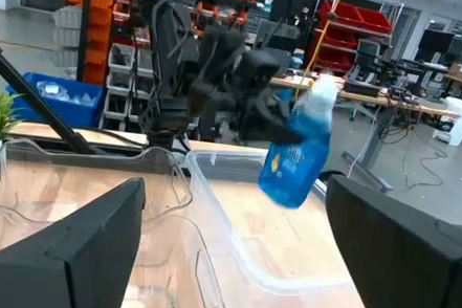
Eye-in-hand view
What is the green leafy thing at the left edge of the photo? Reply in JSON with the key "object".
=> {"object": "plant"}
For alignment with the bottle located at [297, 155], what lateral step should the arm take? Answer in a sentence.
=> To be in line with the bottle located at [297, 155], the fingertips should slide 11.1 centimeters right.
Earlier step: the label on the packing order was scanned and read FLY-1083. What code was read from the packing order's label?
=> The code read from the label was FLY-1083.
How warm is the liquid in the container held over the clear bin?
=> I can't tell its temperature from a photo.
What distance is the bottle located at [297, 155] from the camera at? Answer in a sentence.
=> The camera sees the bottle located at [297, 155] at a depth of 42.0 centimeters.
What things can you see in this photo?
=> There are clear plastic bins on a wooden table, a blue bottle, a black robot arm, dark gripper fingers, a bit of a green plant, a blue bin, and orange and red storage bins in the background.
